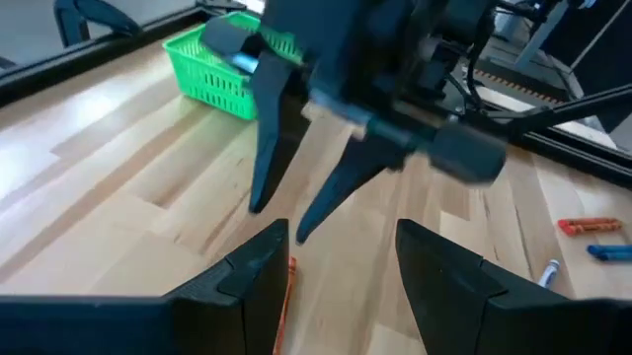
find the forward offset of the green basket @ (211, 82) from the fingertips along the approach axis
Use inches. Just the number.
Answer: 9.8
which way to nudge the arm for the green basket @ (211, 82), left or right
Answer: left
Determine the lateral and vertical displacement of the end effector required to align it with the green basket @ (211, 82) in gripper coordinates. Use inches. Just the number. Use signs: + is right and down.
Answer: (-4.8, -1.5)
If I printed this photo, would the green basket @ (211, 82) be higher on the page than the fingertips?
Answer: yes
